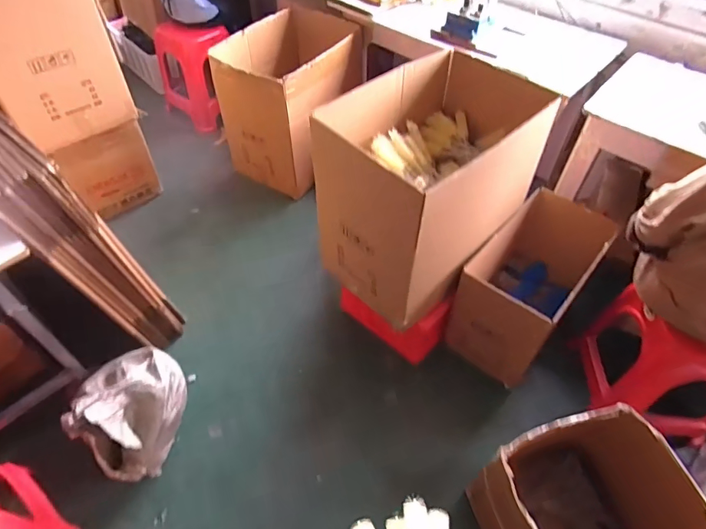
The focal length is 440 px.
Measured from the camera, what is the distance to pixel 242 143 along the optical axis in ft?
7.06

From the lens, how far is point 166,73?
8.456ft

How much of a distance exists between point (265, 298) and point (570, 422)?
127.0 cm

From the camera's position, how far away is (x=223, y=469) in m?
1.50

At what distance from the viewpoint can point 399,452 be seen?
163.0cm

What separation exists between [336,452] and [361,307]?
1.819 feet

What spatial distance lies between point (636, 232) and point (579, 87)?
871 millimetres

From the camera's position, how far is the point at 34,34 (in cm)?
154.6

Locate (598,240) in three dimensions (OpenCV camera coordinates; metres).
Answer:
(0.908, -0.089, 1.604)

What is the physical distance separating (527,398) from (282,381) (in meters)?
0.89

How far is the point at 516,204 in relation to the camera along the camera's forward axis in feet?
4.78

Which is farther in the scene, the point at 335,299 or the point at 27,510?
the point at 335,299

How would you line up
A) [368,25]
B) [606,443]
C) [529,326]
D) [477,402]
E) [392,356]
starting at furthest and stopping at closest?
1. [368,25]
2. [392,356]
3. [477,402]
4. [529,326]
5. [606,443]

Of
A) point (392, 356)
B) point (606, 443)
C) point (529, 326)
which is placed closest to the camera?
point (606, 443)

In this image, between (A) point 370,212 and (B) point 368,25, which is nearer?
(A) point 370,212

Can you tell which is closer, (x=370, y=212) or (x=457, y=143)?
(x=370, y=212)

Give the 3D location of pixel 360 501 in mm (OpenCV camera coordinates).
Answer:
(28, 841, 1579)

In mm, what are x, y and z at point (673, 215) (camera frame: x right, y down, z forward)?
(778, -118, 1048)

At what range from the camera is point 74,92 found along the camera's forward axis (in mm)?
1717

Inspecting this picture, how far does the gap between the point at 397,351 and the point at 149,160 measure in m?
1.46

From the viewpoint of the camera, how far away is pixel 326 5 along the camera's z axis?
87.62 inches

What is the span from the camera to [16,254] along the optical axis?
1074mm

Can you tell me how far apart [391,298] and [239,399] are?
71.9 cm
